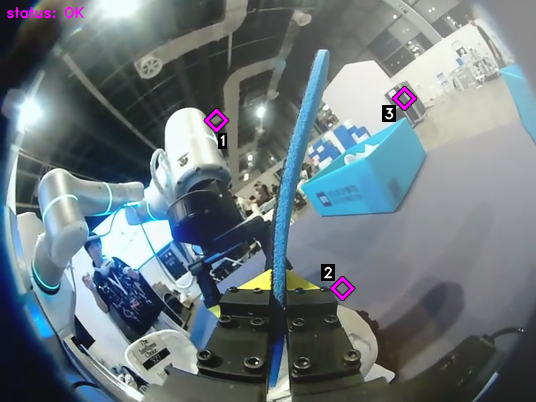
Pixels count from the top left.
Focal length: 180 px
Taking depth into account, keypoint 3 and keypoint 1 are 6.54 m apart.
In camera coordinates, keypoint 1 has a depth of 5.68 m.
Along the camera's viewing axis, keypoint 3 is 3.72 m out.
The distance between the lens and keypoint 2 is 0.26 m.
